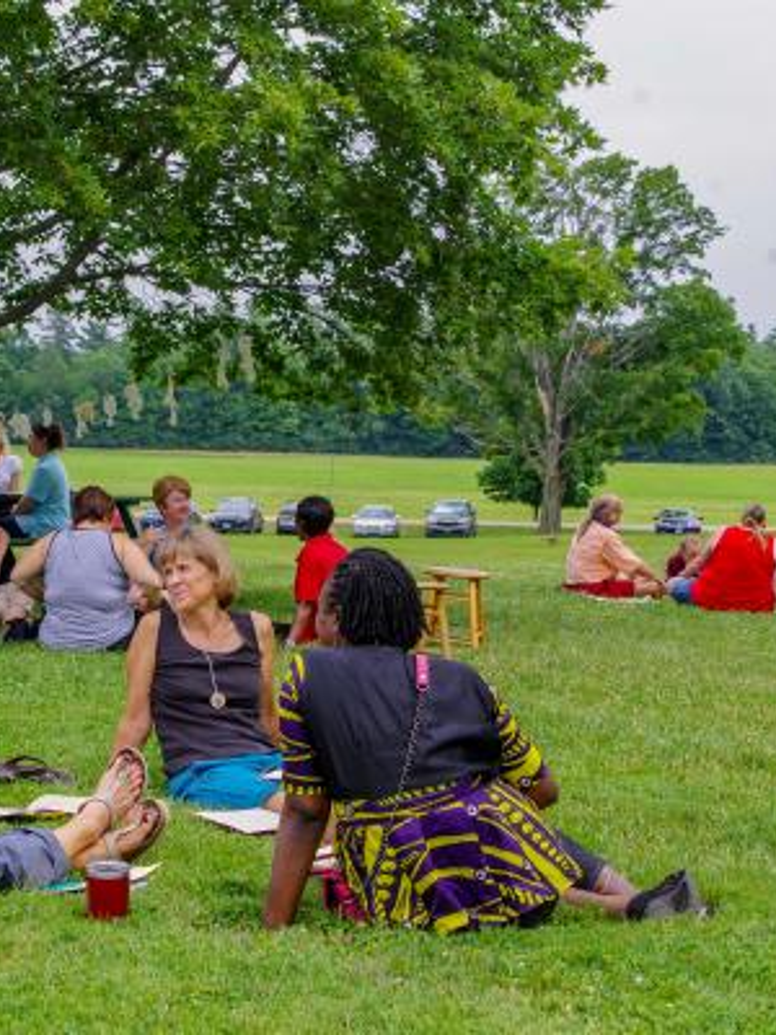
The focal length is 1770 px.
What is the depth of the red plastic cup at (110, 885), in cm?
614.5
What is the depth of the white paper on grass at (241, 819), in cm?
779.7
